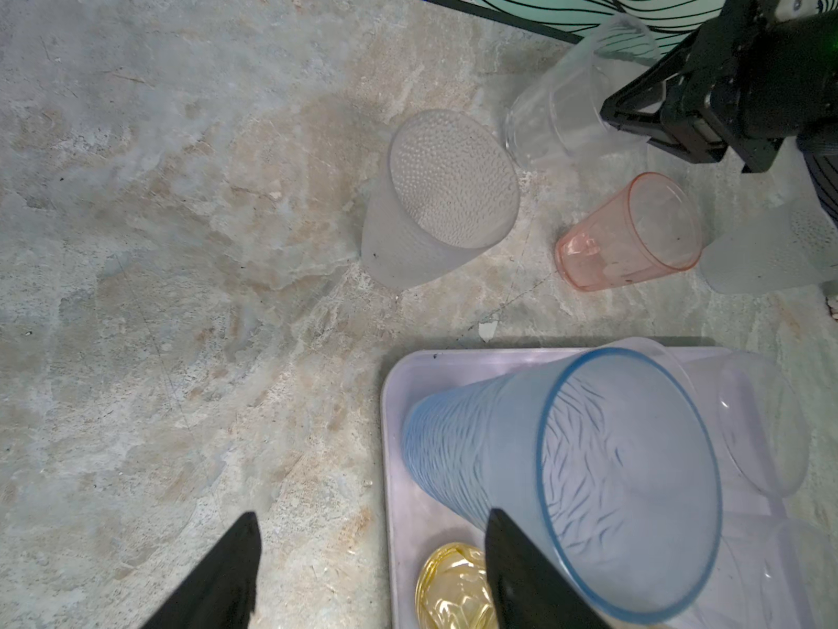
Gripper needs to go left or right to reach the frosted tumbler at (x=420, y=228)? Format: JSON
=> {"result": "right"}
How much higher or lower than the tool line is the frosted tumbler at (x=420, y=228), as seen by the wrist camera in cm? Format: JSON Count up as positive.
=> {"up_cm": 5.0}
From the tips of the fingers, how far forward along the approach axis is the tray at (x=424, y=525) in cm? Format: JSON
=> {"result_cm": 9.3}
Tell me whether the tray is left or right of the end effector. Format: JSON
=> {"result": "right"}
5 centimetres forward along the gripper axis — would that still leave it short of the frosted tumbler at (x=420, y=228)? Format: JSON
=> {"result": true}
